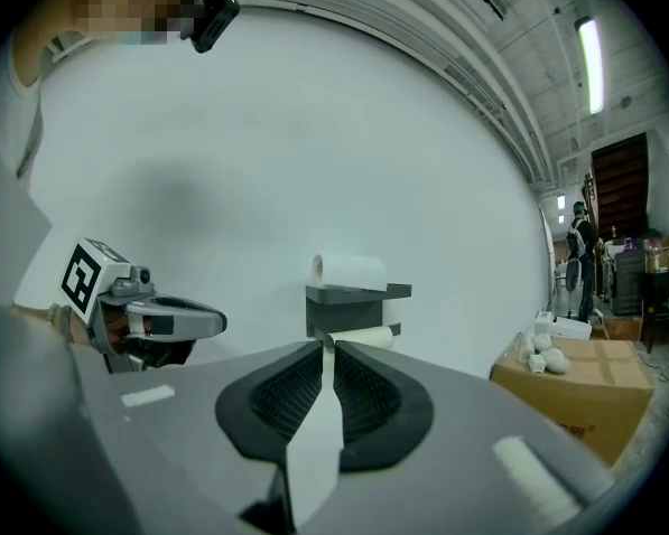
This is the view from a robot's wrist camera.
1. What distance is point [198, 281] from the camera at? In cm, please.
23.1 cm
2. What distance is point [333, 219] from the camera at? In cm, please.
32.9 cm
3. What distance is point [452, 150] from the camera at? In cm, please.
56.3 cm
4. What distance is point [338, 180] from the camera at? In cm, please.
34.1 cm
5. What distance is point [226, 278] from the camera at? In cm, please.
25.0 cm
6. What distance is point [427, 149] from the camera at? In cm, please.
48.7 cm
7. Tell me how far into the scene point [204, 168] sits, measured from the camera. In cm, please.
23.6 cm
